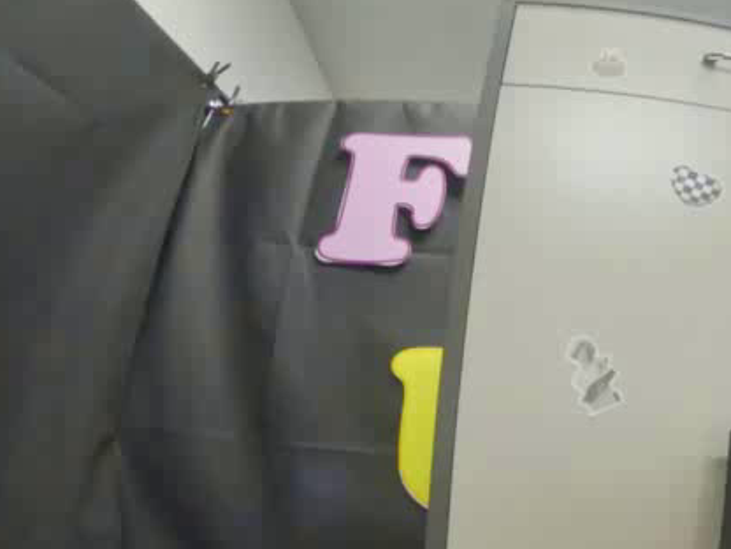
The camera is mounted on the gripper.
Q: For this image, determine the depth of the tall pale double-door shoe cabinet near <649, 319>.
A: 0.406 m
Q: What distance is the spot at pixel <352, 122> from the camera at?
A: 1.224 m
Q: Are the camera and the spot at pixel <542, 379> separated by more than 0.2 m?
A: yes
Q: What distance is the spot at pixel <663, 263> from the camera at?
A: 0.419 m
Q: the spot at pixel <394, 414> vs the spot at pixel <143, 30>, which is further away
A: the spot at pixel <143, 30>
